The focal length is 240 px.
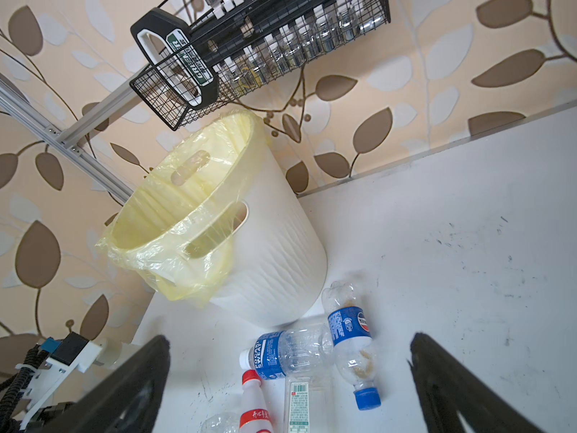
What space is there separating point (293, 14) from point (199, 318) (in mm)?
603

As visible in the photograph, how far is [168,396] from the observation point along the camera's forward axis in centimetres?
51.5

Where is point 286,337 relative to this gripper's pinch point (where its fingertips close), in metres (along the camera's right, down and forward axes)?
(-0.004, 0.130, 0.293)

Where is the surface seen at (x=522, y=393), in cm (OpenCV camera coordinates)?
(26.2, 18.5, 27.4)

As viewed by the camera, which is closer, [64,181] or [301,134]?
[301,134]

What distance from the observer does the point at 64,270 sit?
0.645m

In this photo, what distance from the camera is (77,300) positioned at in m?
0.661

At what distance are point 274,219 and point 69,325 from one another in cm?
68.3

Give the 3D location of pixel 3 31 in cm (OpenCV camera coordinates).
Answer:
(-59.8, -35.9, 50.1)

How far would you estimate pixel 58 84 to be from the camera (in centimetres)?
56.6

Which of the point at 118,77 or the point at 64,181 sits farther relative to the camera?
the point at 64,181

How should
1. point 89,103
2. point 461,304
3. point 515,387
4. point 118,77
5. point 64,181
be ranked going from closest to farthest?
1. point 515,387
2. point 461,304
3. point 118,77
4. point 89,103
5. point 64,181

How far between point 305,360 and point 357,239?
0.238m

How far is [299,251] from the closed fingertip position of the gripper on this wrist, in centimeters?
30.2

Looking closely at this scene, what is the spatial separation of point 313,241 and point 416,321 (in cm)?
19.9

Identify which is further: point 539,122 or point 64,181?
point 64,181

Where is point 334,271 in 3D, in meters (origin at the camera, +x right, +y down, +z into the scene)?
(0.092, 0.102, 0.485)

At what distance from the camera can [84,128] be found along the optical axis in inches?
24.11

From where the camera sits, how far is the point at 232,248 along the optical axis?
0.303m

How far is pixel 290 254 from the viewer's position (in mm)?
381

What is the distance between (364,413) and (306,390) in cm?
8.5

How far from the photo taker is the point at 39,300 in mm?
594

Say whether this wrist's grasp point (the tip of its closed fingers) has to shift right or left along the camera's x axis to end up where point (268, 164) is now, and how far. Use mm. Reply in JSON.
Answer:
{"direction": "left", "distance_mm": 28}

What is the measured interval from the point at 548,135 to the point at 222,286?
23.80 inches

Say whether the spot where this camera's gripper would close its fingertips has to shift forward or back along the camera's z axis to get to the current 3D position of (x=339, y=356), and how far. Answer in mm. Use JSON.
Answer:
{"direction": "forward", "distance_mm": 247}

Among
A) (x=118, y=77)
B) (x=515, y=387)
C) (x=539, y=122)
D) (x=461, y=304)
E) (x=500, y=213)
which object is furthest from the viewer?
(x=118, y=77)

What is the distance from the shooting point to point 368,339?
34.1 cm
